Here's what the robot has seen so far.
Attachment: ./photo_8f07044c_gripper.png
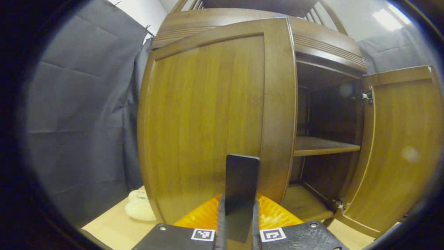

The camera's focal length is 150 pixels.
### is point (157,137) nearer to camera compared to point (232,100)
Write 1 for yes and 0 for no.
0

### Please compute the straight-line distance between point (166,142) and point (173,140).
1.5 centimetres

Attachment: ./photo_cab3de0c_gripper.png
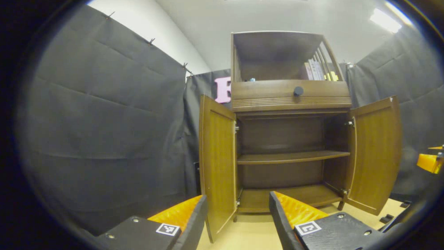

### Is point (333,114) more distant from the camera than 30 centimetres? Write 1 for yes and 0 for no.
1

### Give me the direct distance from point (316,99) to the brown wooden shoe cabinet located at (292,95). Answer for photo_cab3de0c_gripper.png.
About 11.5 centimetres apart.

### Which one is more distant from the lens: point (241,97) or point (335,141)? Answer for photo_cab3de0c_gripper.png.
Point (335,141) is farther.

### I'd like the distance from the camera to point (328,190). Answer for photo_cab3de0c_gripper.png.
Approximately 57.1 centimetres.

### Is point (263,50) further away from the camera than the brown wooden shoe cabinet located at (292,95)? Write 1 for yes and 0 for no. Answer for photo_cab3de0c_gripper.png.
1

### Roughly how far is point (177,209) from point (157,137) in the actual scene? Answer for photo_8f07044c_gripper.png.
Approximately 14.4 centimetres.

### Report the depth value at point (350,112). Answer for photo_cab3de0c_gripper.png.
I'd estimate 46.8 centimetres.

